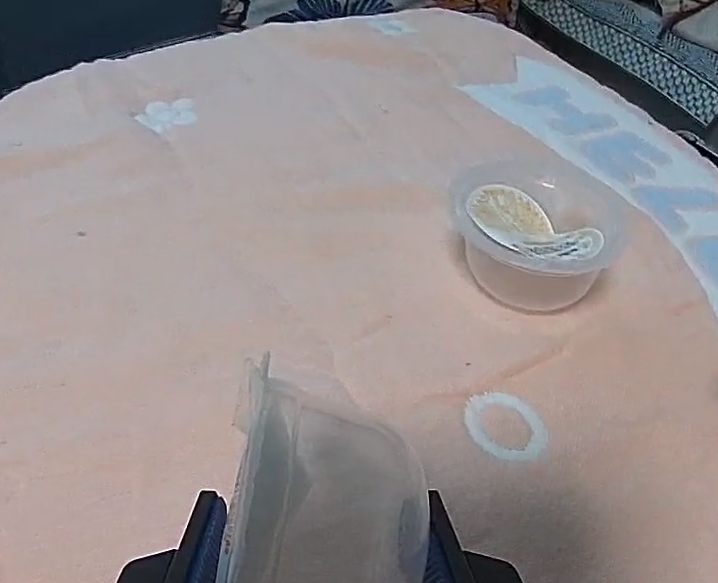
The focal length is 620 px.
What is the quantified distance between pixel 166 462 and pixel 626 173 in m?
0.279

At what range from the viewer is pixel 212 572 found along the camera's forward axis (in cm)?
8.6

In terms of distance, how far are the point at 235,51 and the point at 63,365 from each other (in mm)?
305

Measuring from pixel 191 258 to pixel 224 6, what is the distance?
0.965 metres

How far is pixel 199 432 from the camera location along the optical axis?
0.607 feet

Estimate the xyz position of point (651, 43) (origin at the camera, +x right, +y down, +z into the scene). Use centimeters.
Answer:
(53.5, -46.0, 96.8)

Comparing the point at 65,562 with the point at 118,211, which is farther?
the point at 118,211

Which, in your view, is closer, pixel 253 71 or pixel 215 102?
pixel 215 102

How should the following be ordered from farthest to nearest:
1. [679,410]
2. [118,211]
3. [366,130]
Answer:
[366,130] → [118,211] → [679,410]

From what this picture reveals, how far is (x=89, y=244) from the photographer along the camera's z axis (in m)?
0.256

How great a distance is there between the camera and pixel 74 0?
0.960 metres

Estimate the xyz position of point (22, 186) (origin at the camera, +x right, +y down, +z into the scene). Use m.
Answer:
(-0.180, -0.061, 0.295)

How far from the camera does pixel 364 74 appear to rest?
394 millimetres

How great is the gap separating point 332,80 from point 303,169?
0.114m

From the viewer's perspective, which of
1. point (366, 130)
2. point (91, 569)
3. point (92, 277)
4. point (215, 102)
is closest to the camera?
point (91, 569)

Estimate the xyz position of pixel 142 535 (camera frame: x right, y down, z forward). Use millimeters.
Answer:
(-61, 69, 157)

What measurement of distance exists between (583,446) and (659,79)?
99.5 cm

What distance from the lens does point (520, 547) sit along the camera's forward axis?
0.159 metres

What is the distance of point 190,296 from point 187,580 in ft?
0.535

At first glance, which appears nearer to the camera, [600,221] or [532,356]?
[532,356]

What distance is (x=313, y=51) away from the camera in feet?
1.393

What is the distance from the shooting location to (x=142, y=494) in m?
0.167

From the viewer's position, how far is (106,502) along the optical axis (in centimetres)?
16.4
